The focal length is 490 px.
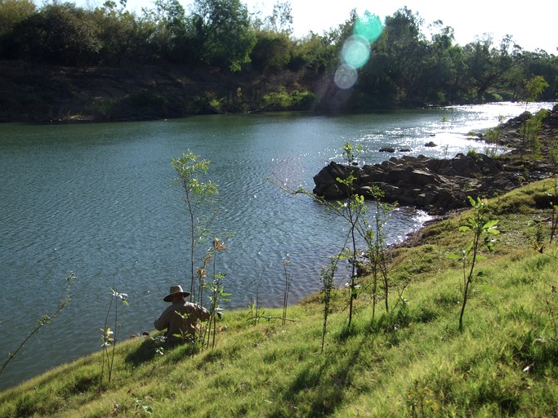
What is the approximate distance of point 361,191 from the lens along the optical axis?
1196 inches

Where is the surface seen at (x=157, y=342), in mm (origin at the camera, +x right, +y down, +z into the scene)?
(-2803, 3076, 11383)

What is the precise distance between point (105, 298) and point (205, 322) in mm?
6929

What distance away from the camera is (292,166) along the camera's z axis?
127 ft

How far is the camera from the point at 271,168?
38031mm

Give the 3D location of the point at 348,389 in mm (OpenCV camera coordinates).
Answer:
(914, 2370, 6504)

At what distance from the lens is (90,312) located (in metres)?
15.2

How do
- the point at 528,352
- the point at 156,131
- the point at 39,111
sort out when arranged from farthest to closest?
1. the point at 39,111
2. the point at 156,131
3. the point at 528,352

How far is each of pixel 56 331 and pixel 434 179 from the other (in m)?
22.9

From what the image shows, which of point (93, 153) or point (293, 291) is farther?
point (93, 153)

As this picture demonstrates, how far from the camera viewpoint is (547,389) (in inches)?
195

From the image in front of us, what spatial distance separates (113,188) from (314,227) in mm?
14587

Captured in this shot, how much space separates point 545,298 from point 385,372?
8.47 feet

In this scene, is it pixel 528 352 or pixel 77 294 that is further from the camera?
pixel 77 294

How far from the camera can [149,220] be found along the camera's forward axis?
80.6ft

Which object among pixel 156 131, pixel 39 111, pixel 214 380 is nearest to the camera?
pixel 214 380

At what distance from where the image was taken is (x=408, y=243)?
66.7 ft

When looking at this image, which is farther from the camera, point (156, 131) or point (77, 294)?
point (156, 131)

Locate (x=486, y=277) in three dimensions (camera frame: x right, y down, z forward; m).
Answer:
(4.33, 1.44, 10.30)

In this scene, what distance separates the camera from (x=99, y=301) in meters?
15.9

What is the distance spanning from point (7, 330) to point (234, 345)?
8.01 metres

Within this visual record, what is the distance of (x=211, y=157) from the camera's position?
42.5 m

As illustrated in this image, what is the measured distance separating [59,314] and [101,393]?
6.33 metres
